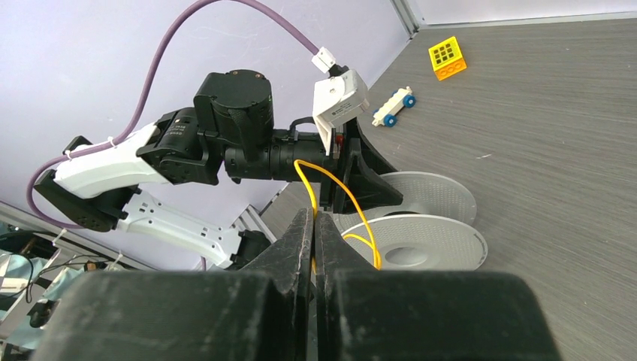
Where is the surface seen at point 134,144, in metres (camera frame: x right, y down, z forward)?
(-0.218, -0.044, 0.378)

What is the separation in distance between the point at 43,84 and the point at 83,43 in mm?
110

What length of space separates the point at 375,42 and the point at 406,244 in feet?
2.440

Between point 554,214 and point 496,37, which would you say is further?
point 496,37

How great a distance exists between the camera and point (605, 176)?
430 millimetres

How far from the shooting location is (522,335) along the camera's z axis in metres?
0.031

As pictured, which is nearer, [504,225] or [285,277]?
[285,277]

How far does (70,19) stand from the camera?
0.613 meters

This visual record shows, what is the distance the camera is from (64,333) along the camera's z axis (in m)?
0.030

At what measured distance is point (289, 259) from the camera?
0.089 metres

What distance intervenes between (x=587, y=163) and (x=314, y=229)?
50.6cm

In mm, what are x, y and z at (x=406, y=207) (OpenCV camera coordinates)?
(110, 34, 416)

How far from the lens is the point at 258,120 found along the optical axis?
299mm

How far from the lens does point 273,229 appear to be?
2.681 ft

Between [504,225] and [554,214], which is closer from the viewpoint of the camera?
[554,214]

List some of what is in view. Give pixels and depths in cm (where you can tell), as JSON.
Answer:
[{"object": "yellow cable", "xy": [338, 184]}, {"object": "spool", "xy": [421, 242], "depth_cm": 39.2}]

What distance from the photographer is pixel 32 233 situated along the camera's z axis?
0.690 metres

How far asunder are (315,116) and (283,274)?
23.1cm
